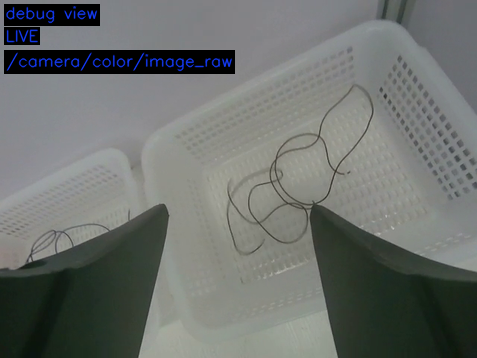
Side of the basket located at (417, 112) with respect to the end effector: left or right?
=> right
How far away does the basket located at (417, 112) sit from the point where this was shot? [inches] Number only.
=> 13.7
